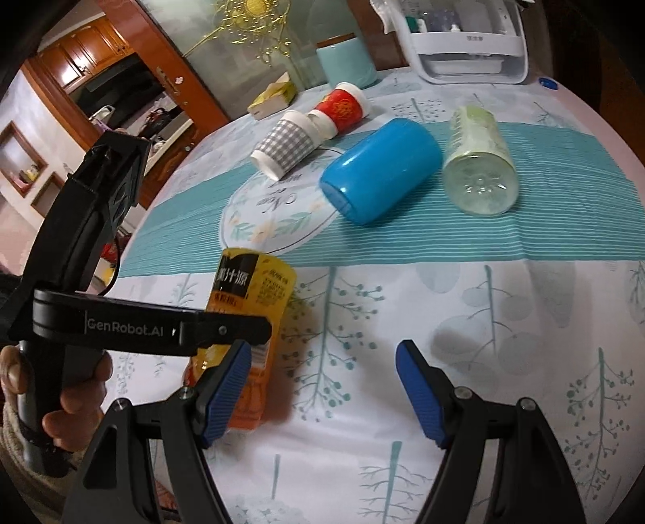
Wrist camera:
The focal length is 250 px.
So how far away from us is the yellow box at (274,99) in this picture? No need to be exact. Use a full sentence.
Answer: The yellow box at (274,99) has a depth from the camera of 49 centimeters.
From the camera's point of view, which is nearer: point (344,97) or the blue cup at (379,173)? Use a full sentence.
Answer: Point (344,97) and the blue cup at (379,173) differ in depth, and the closer of them is the blue cup at (379,173).
dist the grey-checked paper cup at (286,145) to the yellow box at (274,99)? No need to be exact. Use a full sentence.
Answer: In the real scene, the grey-checked paper cup at (286,145) and the yellow box at (274,99) are separated by 35 centimeters, point to point.
From this vantage point, how far off is the round table at (524,323)? No need to be exact. Use a full sentence.
Answer: The round table at (524,323) has a depth from the camera of 13 centimeters.
So is the grey-checked paper cup at (286,145) further from the camera than 70 centimeters, would you say?
Answer: No
How far away does the red paper cup at (343,107) sit from the point where this was shot? No need to be exact. Use a full sentence.
Answer: The red paper cup at (343,107) appears at a camera distance of 29 centimeters.
What depth does the camera see the pale green cup at (480,169) at? No need to be exact. Use a full sentence.
Answer: Along the camera's viewing axis, the pale green cup at (480,169) is 15 centimeters out.
please estimate depth for point (423,176)
No need to be exact. Use a full sentence.
Answer: Point (423,176) is at a depth of 20 centimeters.
